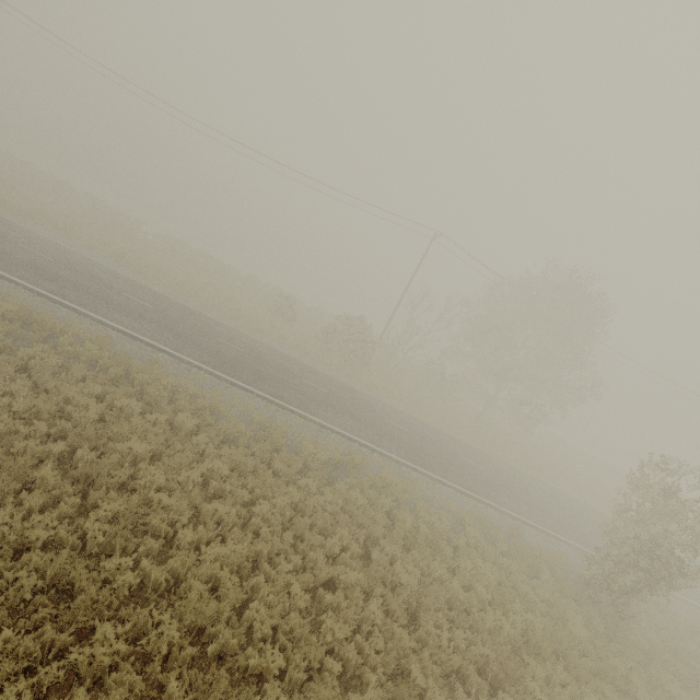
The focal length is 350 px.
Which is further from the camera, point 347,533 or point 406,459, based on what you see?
point 406,459

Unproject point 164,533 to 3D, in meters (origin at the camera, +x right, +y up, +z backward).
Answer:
(-3.93, -3.88, -7.42)

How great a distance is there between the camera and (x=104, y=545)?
6.50 metres

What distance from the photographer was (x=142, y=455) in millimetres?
8719

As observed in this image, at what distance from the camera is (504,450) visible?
2641cm

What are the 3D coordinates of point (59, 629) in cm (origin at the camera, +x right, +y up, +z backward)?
(-436, -419, -525)

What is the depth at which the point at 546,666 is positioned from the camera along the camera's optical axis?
897cm

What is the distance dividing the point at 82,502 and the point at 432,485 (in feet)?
41.5

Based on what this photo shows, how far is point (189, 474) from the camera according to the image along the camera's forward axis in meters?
8.57

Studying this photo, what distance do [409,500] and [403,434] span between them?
17.8 feet

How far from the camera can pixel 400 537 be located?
10656 mm

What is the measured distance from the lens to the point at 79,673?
494 centimetres

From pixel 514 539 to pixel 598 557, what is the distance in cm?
290

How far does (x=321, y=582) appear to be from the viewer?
26.4 feet

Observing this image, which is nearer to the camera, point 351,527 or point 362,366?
point 351,527

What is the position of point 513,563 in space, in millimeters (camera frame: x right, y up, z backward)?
(5555, -7264, -11891)

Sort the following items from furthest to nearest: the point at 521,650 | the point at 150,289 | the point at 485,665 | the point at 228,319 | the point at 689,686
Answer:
the point at 228,319, the point at 150,289, the point at 689,686, the point at 521,650, the point at 485,665

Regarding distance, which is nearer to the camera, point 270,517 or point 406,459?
point 270,517

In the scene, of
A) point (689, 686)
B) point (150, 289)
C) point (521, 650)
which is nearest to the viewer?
point (521, 650)
